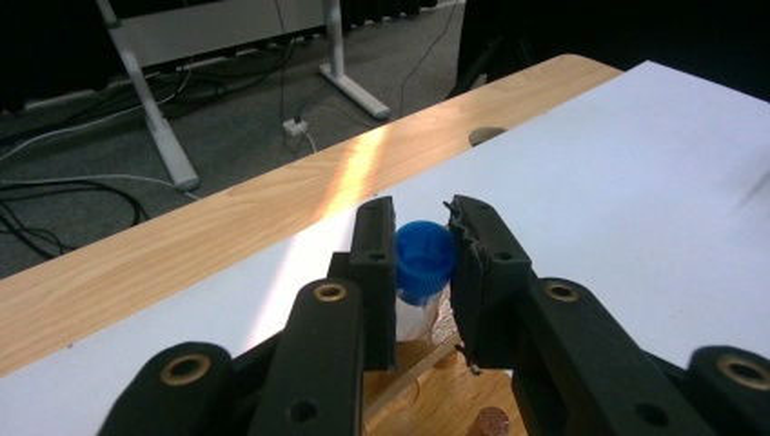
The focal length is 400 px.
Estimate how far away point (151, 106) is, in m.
1.344
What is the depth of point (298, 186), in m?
0.329
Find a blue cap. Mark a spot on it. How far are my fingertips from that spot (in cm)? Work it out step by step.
Where the fingertips would meet: at (418, 244), depth ≈ 11.4 cm
Blue cap: at (424, 238), depth ≈ 9.2 cm
Ahead = object depth − fingertip depth = 9.2 − 11.4 = -2.2 cm
Right of the fingertips ≈ 0.0 cm
Down from the fingertips ≈ -0.3 cm
Total distance = √(ahead² + right² + down²) = √((-2.2)² + 0.0² + (-0.3)²) = 2.2 cm
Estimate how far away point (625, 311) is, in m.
0.223
